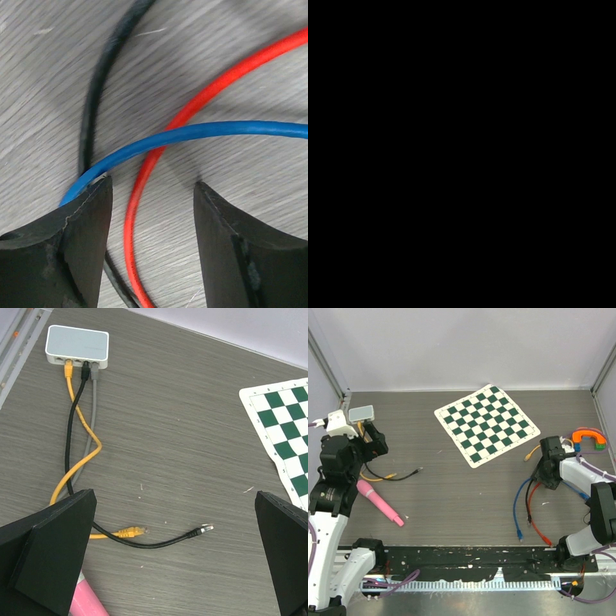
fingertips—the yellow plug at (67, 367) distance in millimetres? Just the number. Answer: 418
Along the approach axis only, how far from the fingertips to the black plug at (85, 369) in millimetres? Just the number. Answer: 356
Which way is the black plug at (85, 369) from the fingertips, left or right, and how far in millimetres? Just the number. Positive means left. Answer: 162
